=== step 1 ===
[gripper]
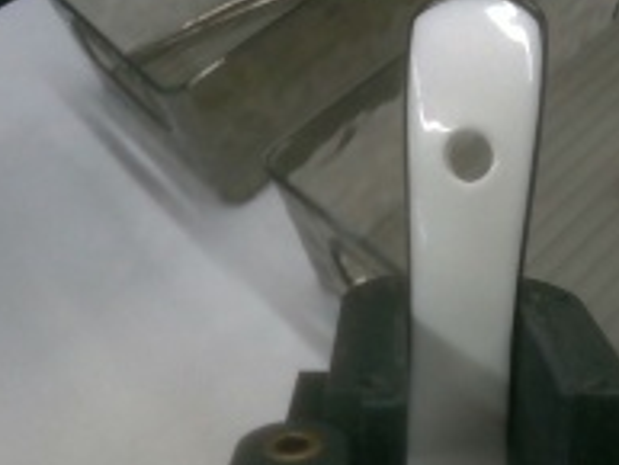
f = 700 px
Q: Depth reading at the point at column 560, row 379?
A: roughly 2.7 inches
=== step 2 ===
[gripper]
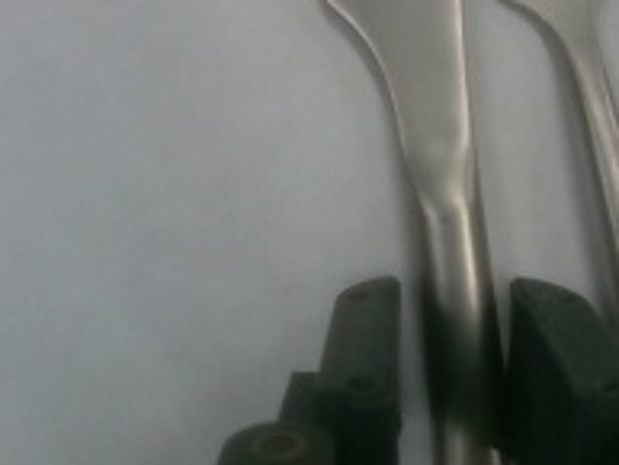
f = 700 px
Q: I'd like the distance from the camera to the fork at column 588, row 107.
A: roughly 4.1 inches
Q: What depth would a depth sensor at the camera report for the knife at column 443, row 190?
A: roughly 3.8 inches
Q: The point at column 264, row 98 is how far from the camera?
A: roughly 4.4 inches
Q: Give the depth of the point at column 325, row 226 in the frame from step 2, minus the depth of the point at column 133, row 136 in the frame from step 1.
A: -11.4 inches
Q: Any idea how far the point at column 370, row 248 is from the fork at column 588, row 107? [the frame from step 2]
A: roughly 1.6 inches
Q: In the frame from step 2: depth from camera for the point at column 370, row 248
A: roughly 4.2 inches
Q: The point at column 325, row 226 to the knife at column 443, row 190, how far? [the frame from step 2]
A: roughly 0.9 inches
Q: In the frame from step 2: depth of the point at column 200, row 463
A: roughly 4.5 inches
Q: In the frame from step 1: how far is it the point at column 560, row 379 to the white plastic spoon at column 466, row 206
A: roughly 1.0 inches
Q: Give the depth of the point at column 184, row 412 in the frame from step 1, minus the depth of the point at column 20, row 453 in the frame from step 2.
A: 6.8 inches
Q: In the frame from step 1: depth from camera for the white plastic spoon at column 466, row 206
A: roughly 3.3 inches
